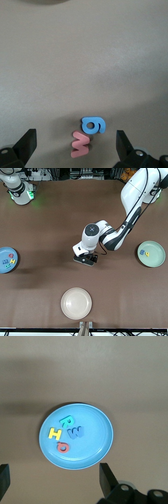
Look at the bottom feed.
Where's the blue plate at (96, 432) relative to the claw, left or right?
Right
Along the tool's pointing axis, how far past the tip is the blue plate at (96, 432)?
25.4 cm
